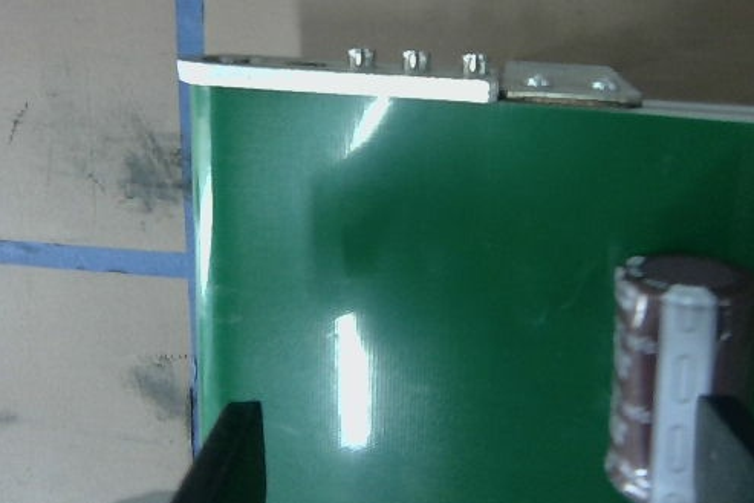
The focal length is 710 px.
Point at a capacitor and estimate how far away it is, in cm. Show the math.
Position in the image: (684, 308)
Edges: (613, 382), (749, 389)
Size in the image = sqrt((749 - 613)^2 + (389 - 382)^2) = 136 px
Physical size ≈ 3.1 cm
Distance from the camera = focal length * physical size / size in the image = 710 * 3.1 / 136 = 16.2 cm
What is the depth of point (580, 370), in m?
0.184
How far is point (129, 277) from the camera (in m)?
0.272
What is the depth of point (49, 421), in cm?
29.2
